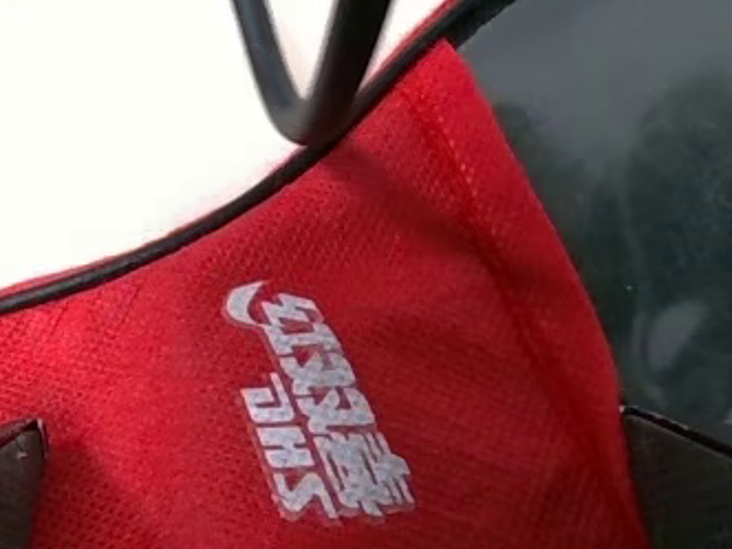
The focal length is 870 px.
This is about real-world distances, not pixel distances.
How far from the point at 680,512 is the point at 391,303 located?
0.040m

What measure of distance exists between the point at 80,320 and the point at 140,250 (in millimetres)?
14

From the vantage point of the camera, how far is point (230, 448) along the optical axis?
0.098m

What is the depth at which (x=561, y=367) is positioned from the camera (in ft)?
0.352

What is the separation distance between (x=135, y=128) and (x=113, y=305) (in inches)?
1.77

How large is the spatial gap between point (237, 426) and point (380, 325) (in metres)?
0.022

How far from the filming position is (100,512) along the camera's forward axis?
93 mm

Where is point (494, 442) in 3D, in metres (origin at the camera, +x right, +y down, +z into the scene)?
(0.015, 0.019, 0.101)

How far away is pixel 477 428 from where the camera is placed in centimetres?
10.2

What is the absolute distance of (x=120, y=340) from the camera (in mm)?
106

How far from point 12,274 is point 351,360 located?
0.204 ft

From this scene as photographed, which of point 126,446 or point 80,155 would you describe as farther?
point 80,155

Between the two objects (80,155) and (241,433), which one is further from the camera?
(80,155)

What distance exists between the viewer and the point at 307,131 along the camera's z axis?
130 millimetres

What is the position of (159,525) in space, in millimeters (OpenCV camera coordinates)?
(-23, 28, 93)

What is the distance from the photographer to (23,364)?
0.344 ft

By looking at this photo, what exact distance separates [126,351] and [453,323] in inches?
1.58

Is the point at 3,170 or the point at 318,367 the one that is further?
the point at 3,170

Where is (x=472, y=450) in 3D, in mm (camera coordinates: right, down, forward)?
(12, 20, 100)

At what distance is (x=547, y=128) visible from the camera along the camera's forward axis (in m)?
0.124

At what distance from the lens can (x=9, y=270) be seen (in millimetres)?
133
